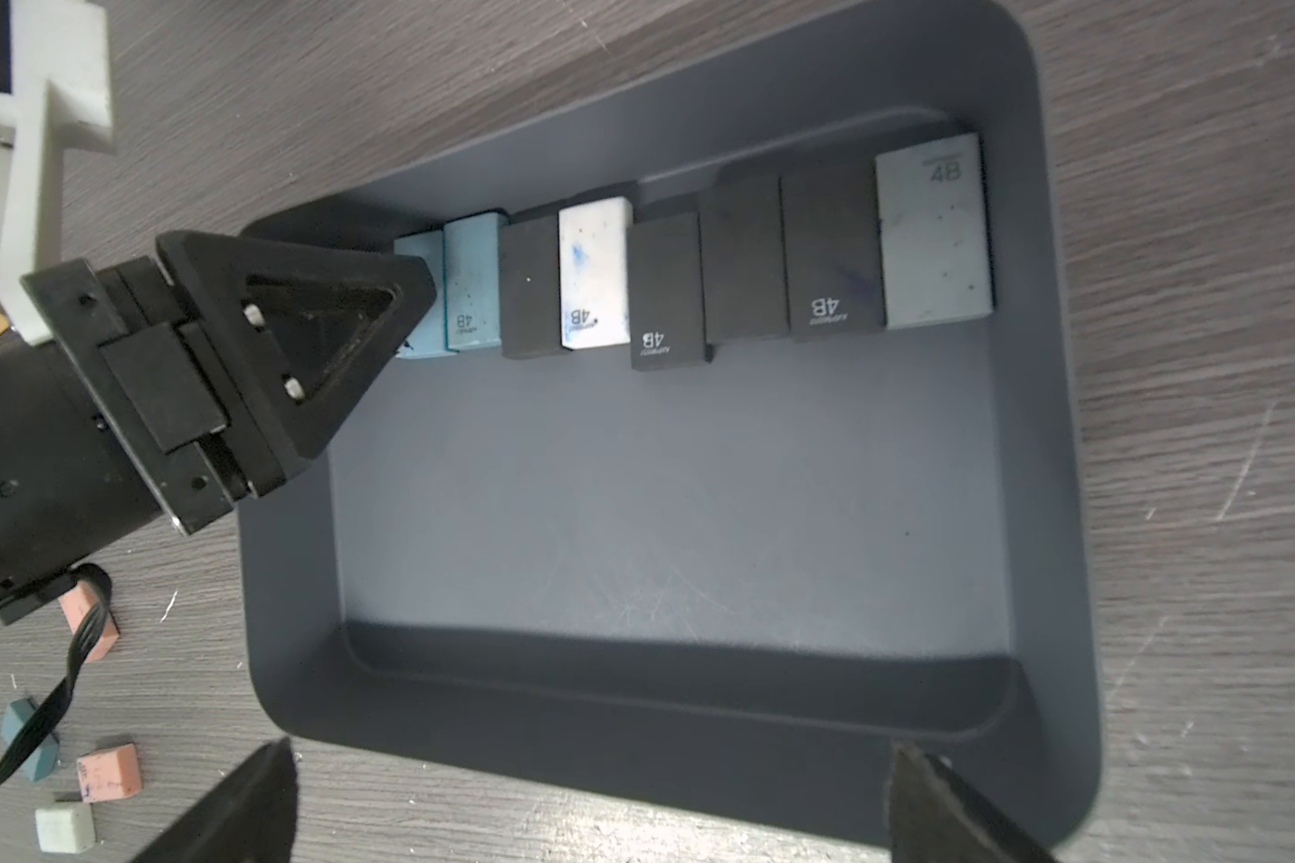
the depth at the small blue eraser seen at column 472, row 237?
22.8 cm
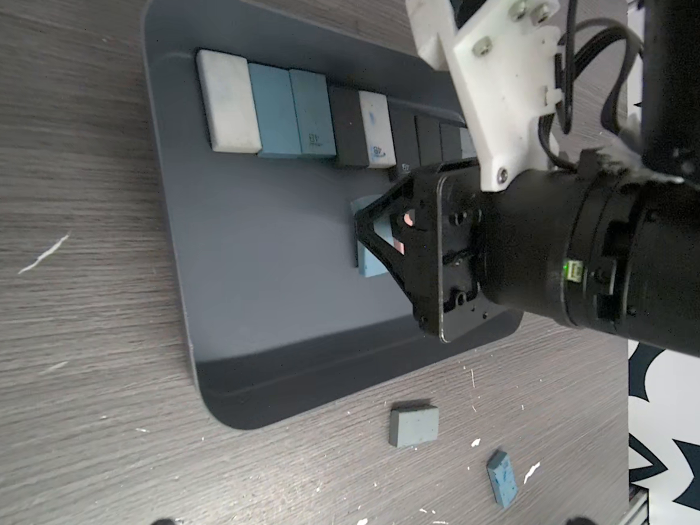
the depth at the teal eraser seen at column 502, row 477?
38.1 cm
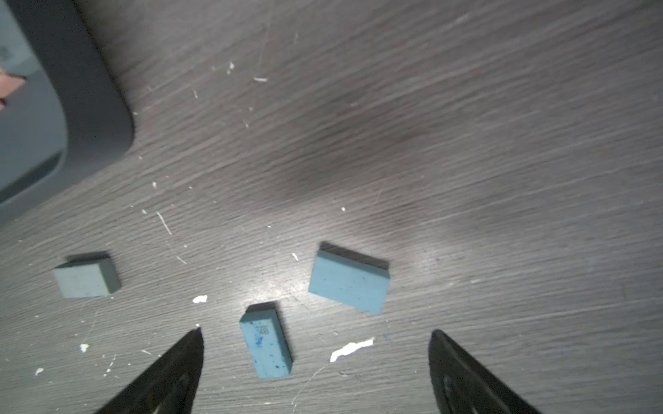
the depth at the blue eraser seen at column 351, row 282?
13.7 cm
